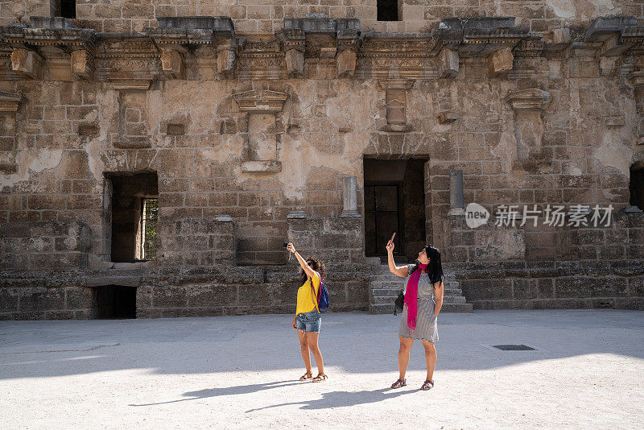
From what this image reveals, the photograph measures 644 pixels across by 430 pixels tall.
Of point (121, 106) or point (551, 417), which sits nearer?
point (551, 417)

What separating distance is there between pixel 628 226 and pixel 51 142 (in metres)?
11.3

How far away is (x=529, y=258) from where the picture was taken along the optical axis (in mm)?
9969

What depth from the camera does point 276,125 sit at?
10031 millimetres

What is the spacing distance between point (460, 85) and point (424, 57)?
953mm

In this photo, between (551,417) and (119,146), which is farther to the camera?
(119,146)

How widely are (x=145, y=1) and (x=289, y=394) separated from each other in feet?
30.0

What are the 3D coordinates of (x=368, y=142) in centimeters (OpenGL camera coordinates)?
(94, 148, -1002)

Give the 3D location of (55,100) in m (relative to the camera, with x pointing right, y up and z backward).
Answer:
(-5.32, 2.29, -9.85)

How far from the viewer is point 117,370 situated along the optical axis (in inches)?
178

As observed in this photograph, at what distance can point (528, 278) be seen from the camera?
9242 millimetres

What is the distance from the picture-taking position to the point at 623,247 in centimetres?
938

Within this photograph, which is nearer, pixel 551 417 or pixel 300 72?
pixel 551 417

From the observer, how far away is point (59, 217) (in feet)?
31.7

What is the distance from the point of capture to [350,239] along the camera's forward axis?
912 cm

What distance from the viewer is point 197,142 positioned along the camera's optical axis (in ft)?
32.4

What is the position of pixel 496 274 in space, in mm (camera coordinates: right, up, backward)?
(3256, -1120, -9203)

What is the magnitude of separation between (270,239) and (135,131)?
3.48 m

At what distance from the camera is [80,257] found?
29.0ft

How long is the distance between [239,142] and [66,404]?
703 cm

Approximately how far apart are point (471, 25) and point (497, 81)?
54.9 inches
